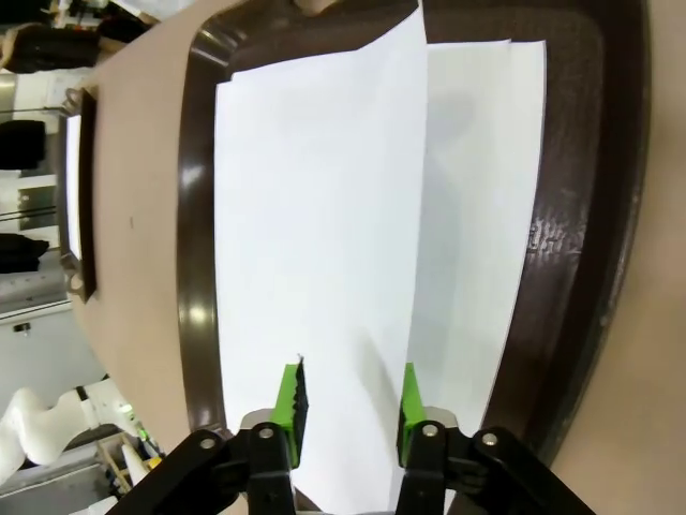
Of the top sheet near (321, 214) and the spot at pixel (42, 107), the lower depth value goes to the top sheet near (321, 214).
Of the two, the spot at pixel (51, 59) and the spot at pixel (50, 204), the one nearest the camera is the spot at pixel (51, 59).
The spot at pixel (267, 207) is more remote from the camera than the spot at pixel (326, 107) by 4.4 cm.
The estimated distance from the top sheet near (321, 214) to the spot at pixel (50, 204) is 450.4 cm.
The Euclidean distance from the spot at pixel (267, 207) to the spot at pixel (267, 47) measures 10.8 cm.
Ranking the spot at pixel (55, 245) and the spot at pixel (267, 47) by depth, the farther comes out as the spot at pixel (55, 245).
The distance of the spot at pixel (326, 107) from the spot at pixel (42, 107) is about 434.0 cm.
